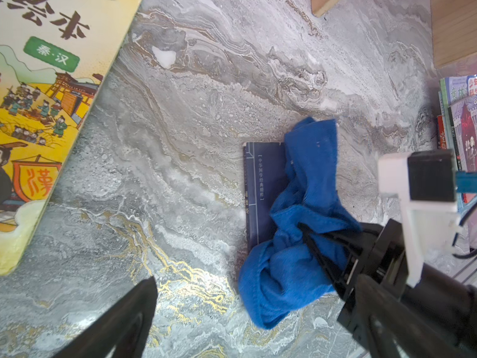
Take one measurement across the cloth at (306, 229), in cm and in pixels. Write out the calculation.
Actual size: about 20.2 cm
Edge pixels: (275, 325), (336, 141)
Size in pixels = sqrt((336 - 275)^2 + (325 - 141)^2) = 194 px
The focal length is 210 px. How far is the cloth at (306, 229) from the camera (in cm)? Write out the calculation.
Depth = focal length * actual size / size in pixels = 210 * 20.2 / 194 = 21.9 cm
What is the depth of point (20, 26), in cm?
15.1
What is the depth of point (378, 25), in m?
0.378
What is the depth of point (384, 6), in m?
0.390
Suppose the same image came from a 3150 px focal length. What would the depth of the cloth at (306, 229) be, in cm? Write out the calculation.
Depth = focal length * actual size / size in pixels = 3150 * 20.2 / 194 = 328.0 cm
